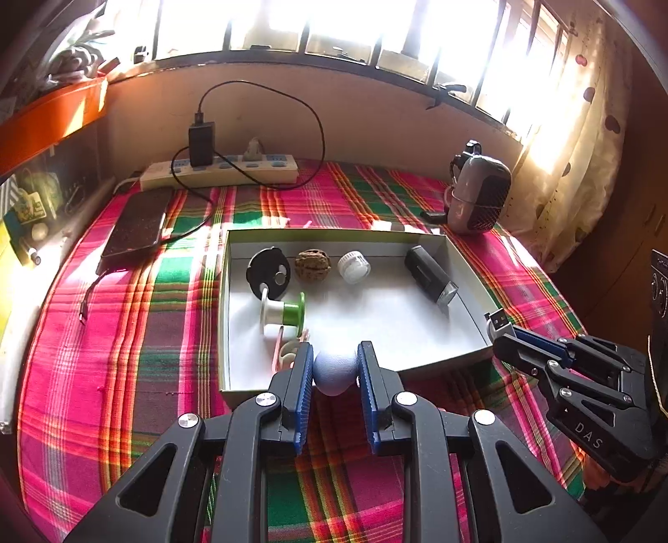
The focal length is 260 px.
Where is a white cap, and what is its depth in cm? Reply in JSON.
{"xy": [354, 266], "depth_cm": 23.0}
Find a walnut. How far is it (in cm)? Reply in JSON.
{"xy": [313, 265], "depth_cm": 22.1}
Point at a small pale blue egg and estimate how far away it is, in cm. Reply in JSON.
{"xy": [335, 373], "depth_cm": 10.9}
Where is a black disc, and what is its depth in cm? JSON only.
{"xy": [268, 272], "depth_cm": 20.5}
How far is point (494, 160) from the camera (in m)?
0.310
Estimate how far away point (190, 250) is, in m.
0.238
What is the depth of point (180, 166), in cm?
32.9
